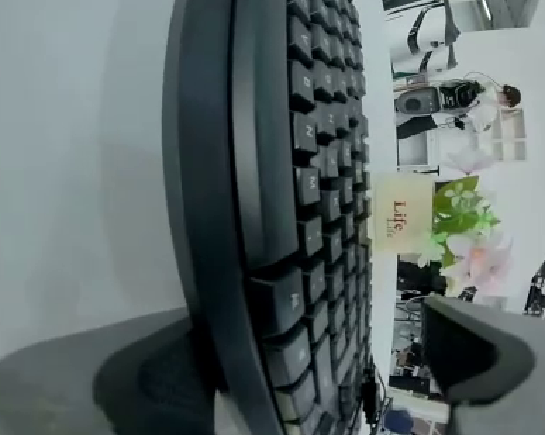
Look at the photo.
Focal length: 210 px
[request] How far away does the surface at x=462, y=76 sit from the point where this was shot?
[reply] 1627 millimetres
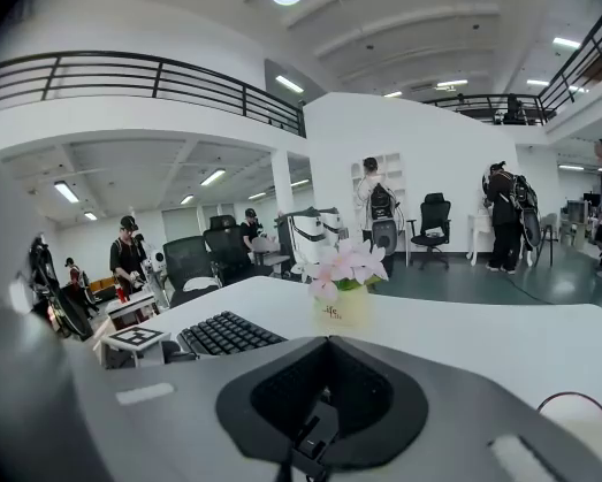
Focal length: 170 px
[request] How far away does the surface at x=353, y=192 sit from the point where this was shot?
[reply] 3032 millimetres
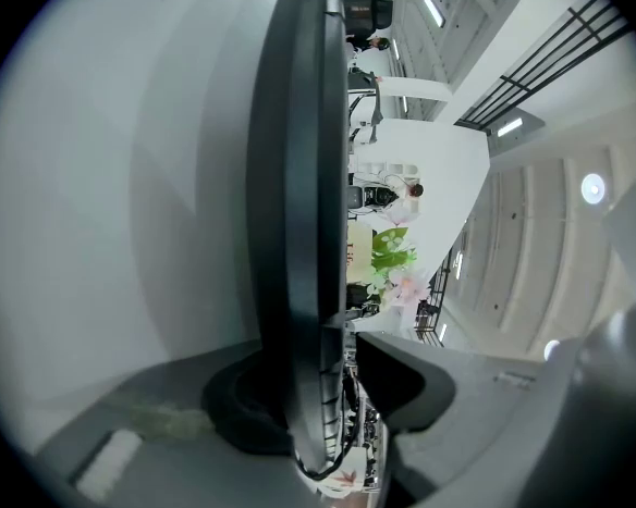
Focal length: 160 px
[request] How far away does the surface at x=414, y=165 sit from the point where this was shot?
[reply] 2430 millimetres
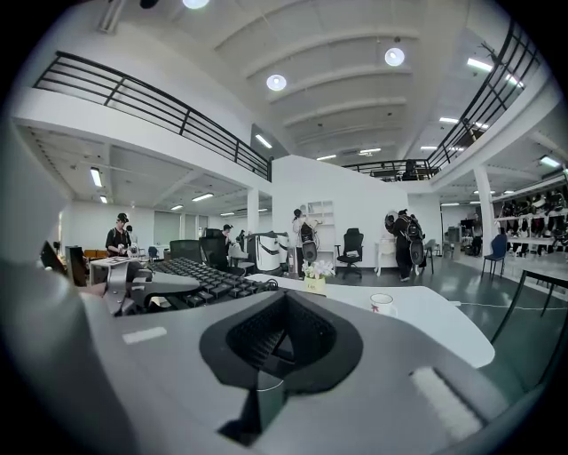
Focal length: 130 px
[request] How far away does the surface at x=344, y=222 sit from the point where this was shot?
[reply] 3193 millimetres
